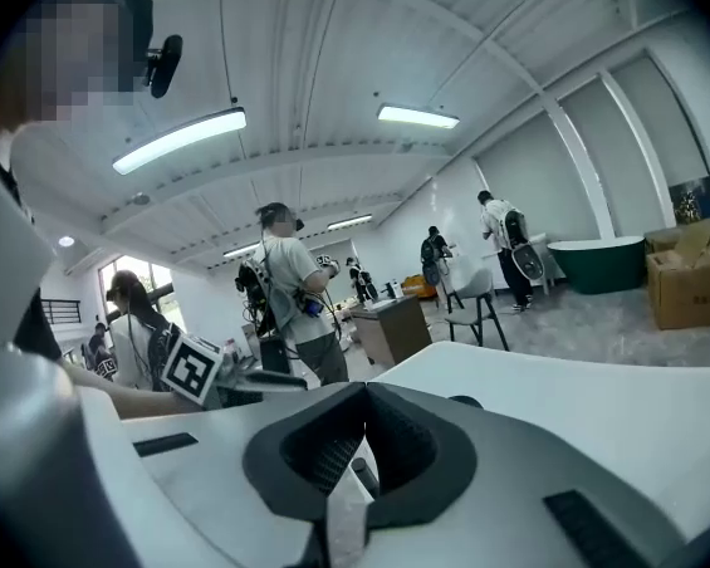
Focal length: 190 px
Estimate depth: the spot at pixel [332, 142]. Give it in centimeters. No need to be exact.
approximately 220 cm
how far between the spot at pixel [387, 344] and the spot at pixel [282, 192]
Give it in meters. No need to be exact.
approximately 2.94 m
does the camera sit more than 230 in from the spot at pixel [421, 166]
no
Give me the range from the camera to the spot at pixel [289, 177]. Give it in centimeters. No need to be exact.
approximately 268 cm
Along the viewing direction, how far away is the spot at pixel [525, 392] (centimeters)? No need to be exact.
approximately 41 cm
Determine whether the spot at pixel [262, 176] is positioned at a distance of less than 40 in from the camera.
no
